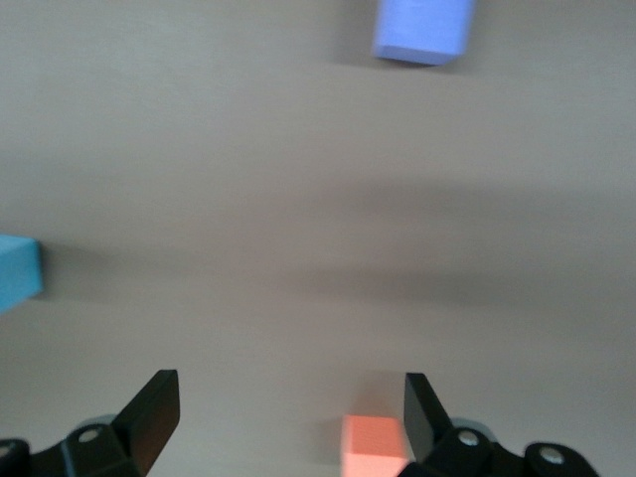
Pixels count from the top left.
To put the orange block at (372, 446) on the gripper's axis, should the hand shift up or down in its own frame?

down

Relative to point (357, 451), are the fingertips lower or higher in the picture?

higher

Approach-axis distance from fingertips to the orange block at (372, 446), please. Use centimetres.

roughly 23.4 cm

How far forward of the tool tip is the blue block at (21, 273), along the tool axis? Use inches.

roughly 9.0 in

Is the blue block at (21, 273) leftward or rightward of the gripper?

left

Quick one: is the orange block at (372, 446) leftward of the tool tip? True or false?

false

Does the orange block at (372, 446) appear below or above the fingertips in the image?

below

